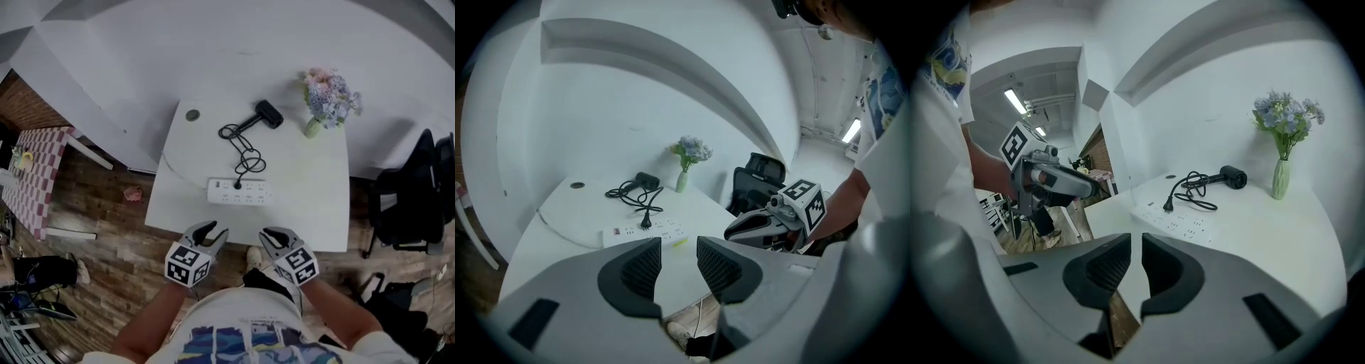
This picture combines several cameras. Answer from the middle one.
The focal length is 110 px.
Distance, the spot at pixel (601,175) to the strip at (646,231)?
Approximately 43.8 centimeters

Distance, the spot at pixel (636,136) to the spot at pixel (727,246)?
Approximately 59.7 centimeters

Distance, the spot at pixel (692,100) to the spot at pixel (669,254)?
Approximately 79.3 centimeters

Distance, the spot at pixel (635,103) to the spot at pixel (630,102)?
Approximately 2.5 centimeters

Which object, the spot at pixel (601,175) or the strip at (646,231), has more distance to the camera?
The spot at pixel (601,175)

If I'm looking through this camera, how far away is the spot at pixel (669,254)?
Approximately 24.7 centimeters

